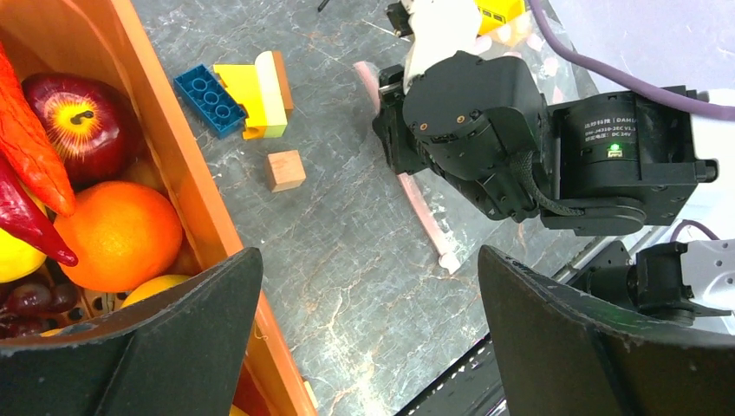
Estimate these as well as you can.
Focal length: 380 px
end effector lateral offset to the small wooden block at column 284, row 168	left: 80 mm
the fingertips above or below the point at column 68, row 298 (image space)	above
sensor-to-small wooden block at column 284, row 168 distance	351 mm
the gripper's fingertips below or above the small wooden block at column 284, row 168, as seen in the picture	below
